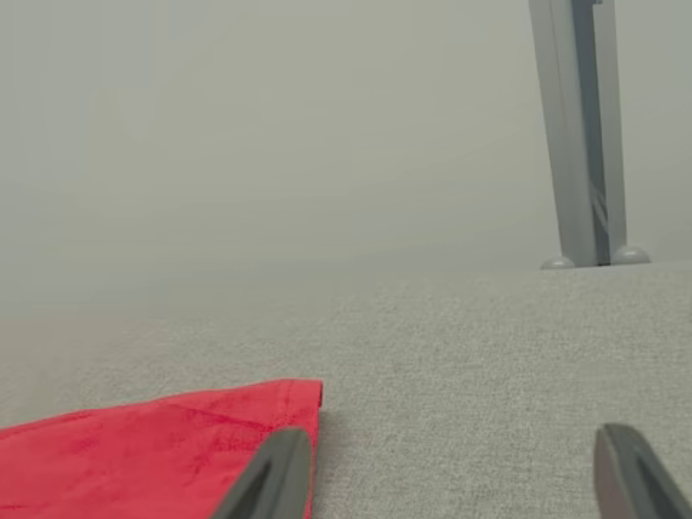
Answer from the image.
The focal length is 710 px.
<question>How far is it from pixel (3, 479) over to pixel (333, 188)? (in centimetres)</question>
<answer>54.7 cm</answer>
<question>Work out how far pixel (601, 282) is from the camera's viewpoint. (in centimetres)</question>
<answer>38.2 cm</answer>
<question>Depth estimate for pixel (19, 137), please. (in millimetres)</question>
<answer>871 mm</answer>
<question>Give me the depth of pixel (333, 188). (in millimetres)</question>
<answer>763 mm</answer>
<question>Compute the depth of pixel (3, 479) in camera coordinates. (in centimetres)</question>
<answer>24.7 cm</answer>
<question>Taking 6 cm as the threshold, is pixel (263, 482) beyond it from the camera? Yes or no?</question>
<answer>yes</answer>
